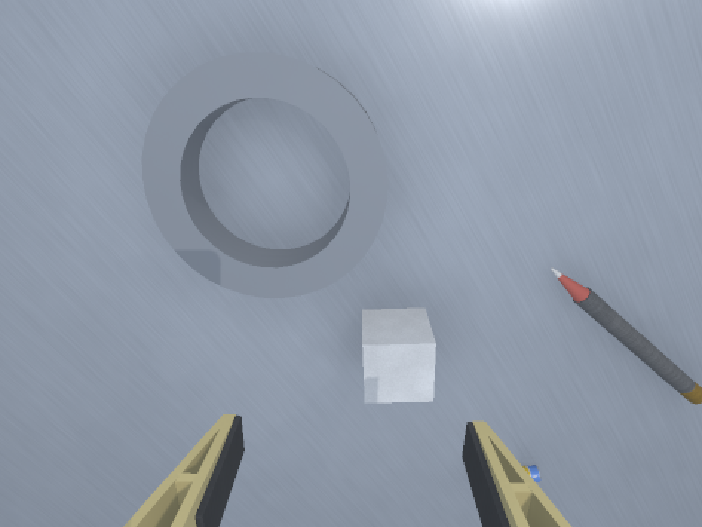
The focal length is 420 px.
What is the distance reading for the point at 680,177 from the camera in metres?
0.207

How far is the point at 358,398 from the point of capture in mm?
263

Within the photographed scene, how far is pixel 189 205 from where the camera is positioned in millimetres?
195

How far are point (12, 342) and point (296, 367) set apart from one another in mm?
171

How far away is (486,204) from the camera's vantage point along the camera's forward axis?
21.3cm

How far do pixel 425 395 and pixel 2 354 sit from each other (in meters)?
0.254

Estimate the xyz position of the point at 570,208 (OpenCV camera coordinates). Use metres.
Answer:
(0.111, -0.028, 0.213)

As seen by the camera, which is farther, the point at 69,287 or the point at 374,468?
the point at 374,468

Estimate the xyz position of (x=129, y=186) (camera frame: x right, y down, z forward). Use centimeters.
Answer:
(-11.2, -3.9, 21.3)

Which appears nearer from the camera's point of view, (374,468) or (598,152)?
(598,152)

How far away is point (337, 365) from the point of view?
253 millimetres

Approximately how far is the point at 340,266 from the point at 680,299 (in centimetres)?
18.9

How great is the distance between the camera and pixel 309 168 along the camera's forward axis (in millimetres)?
208

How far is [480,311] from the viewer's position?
0.777ft

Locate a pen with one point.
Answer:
(632, 339)

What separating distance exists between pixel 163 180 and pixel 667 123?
0.231 m

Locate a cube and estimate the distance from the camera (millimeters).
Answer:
[398,355], 207 millimeters

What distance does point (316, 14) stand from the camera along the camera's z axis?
18.2 centimetres

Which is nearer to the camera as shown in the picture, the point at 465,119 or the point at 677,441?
the point at 465,119
